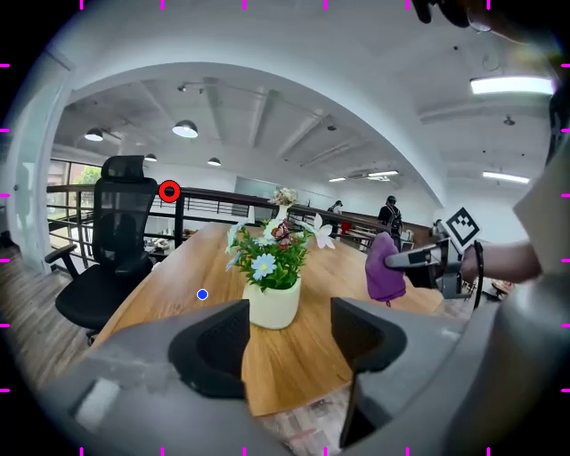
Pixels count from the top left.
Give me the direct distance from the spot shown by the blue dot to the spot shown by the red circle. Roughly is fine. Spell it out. one hundred three centimetres
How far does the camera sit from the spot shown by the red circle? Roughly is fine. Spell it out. eighty-two centimetres
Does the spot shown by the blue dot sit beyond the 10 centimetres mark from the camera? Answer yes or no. yes
